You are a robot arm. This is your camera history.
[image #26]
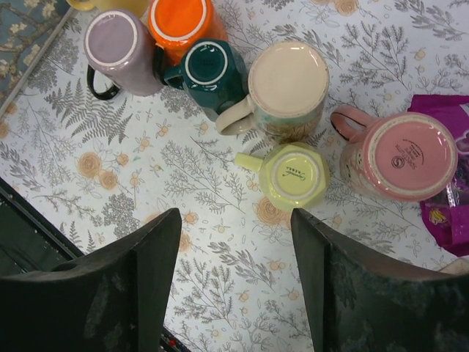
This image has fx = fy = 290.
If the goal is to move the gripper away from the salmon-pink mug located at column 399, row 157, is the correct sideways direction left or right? left
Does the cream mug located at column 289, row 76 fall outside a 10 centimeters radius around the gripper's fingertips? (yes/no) yes
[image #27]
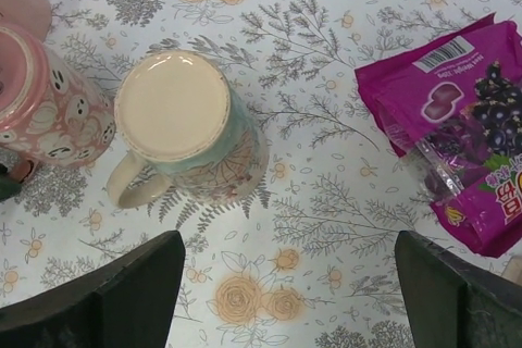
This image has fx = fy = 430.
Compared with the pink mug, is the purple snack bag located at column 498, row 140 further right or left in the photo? right
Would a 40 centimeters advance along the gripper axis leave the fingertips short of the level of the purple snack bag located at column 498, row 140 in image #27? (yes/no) no
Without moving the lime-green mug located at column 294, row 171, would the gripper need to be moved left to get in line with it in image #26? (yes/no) no
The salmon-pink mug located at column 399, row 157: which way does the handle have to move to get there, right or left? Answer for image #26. right
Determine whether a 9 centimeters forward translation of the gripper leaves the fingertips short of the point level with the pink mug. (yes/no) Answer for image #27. yes
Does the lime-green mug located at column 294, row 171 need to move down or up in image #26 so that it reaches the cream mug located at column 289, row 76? up
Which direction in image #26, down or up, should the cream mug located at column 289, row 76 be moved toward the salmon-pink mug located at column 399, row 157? down
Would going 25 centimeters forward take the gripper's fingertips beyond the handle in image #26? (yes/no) yes
